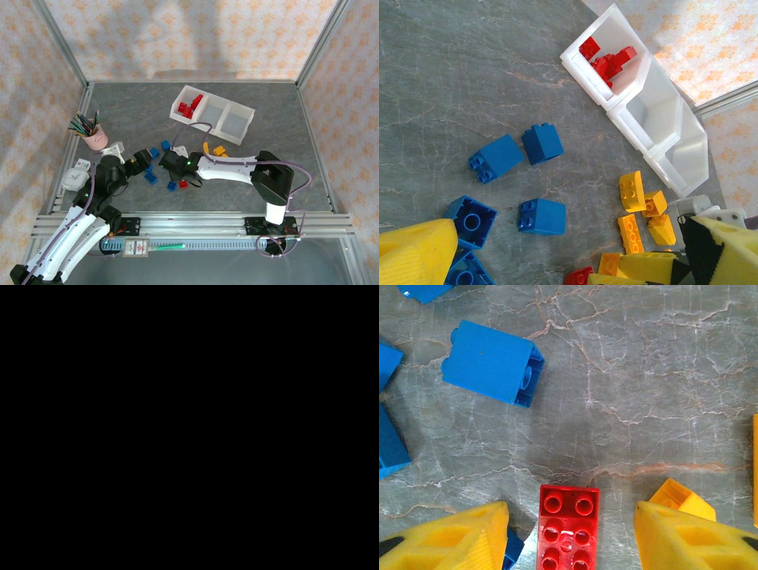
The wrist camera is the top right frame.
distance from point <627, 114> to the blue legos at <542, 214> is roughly 0.241 m
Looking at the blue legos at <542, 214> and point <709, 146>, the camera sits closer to the blue legos at <542, 214>.
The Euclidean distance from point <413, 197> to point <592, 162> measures 0.241 m.
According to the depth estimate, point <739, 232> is 0.073 m from the camera.
